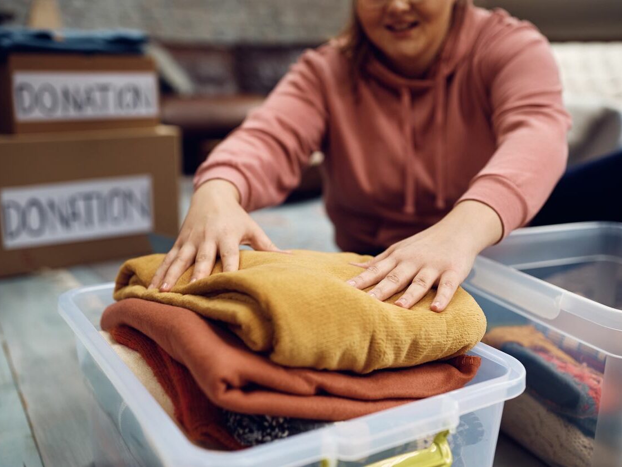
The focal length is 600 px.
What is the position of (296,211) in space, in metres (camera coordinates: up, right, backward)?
(0.07, -0.05, -2.00)

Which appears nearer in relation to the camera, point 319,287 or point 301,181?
point 319,287

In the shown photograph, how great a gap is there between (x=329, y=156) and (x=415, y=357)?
601mm

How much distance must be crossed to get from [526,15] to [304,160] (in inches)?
75.9

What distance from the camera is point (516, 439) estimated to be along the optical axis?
2.21 feet

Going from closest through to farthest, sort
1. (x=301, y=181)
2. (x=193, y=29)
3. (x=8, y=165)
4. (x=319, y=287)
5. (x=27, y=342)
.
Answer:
(x=319, y=287) → (x=27, y=342) → (x=8, y=165) → (x=301, y=181) → (x=193, y=29)

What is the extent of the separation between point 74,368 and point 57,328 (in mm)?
175

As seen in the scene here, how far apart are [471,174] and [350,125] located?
206 millimetres

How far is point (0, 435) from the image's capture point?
71cm

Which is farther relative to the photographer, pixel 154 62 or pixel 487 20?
pixel 154 62

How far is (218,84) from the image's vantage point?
3.34 metres

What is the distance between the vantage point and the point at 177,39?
336cm

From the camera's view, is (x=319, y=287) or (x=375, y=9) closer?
(x=319, y=287)

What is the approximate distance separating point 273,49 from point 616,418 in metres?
3.25

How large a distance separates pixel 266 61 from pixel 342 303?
10.6 ft

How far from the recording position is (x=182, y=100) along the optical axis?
269 centimetres

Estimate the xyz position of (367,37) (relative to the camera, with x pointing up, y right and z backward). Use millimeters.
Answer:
(310, 90, -946)

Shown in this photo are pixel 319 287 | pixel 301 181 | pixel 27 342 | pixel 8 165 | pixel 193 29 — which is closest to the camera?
pixel 319 287

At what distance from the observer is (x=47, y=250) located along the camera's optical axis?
4.52 ft

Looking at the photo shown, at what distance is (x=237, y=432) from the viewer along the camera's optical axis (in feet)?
1.40

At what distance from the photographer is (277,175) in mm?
872

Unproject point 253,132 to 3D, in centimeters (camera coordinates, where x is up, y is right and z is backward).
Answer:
(15, -8, -87)

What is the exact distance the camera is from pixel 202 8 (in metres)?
3.41
